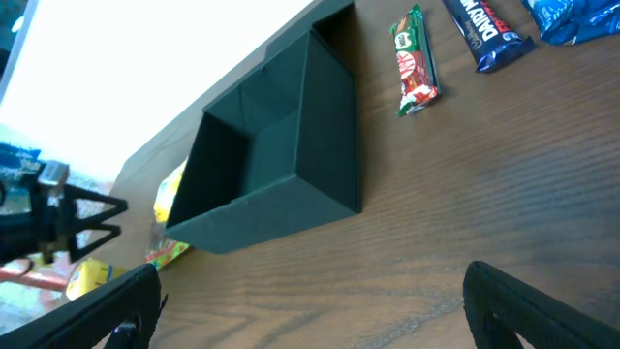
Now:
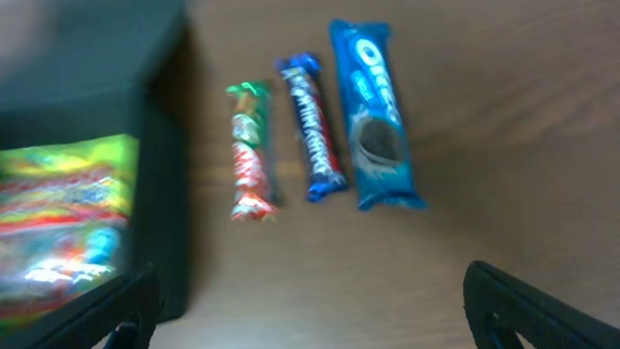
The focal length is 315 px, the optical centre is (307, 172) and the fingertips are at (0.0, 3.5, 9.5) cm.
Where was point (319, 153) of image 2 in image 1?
[484, 24]
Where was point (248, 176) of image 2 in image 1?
[409, 70]
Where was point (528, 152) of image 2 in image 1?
out of view
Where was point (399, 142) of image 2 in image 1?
out of view
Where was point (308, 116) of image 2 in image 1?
[468, 2]
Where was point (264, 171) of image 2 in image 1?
[425, 67]
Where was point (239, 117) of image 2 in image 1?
[396, 36]
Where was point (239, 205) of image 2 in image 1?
[404, 98]
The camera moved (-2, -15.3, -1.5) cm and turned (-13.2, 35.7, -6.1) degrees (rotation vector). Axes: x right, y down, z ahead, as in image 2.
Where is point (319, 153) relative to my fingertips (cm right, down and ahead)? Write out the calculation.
In image 1: (484, 24)
Lens distortion: small
Corrected for the turn = (484, 24) rotated by (13.2, -35.7, 6.1) degrees = (297, -37)
Parallax in y = -37 - 153 = -190 px
Pixels from centre = -37 - 172 = -209 px
Depth = (focal length * move down - pixels from centre * move ahead) / parallax = (315 * (-15.3) - (-209) * (-1.5)) / (-190) = (-4819.5 - 313.5) / (-190) = -5133 / (-190) = 27.0 cm
Right of the camera = (x - centre x) * depth / focal length = (319 - 307) * 27.0 / 315 = 1.0 cm
Down from the camera = (y - centre y) * depth / focal length = (153 - 172) * 27.0 / 315 = -1.6 cm
Offset = (right, down, depth) - fingertips = (1.0, -1.6, 27.0) - (0.0, 3.5, 9.5) = (1.0, -5.1, 17.5) cm
Would closing now pinch that exact spot? no
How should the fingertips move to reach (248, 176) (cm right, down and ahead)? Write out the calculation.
In image 1: (409, 70)
Lens distortion: small
Corrected for the turn = (409, 70) rotated by (13.2, -35.7, 6.1) degrees = (222, -16)
Parallax in y = -16 - 176 = -192 px
Pixels from centre = -16 - 172 = -188 px
Depth = (focal length * move down - pixels from centre * move ahead) / parallax = (315 * (-15.3) - (-188) * (-1.5)) / (-192) = (-4819.5 - 282) / (-192) = -5101.5 / (-192) = 26.6 cm
Right of the camera = (x - centre x) * depth / focal length = (248 - 307) * 26.6 / 315 = -5.0 cm
Down from the camera = (y - centre y) * depth / focal length = (176 - 172) * 26.6 / 315 = 0.3 cm
Offset = (right, down, depth) - fingertips = (-5.0, 0.3, 26.6) - (0.0, 3.5, 9.5) = (-5.0, -3.2, 17.1) cm
Would closing now pinch that exact spot? no
